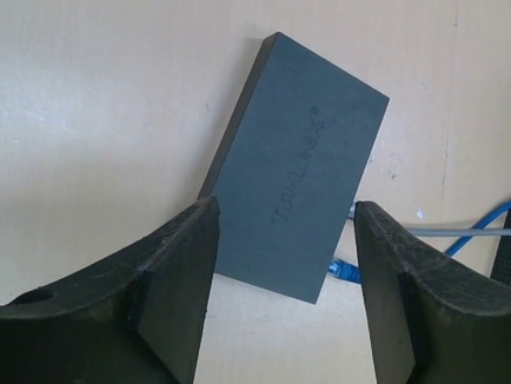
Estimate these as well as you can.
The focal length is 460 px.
Q: Which is closer, the dark switch or the blue connector, to the gripper fingertips? Use a full sentence.
A: In the comparison of the dark switch and the blue connector, the gripper's nearest is the dark switch.
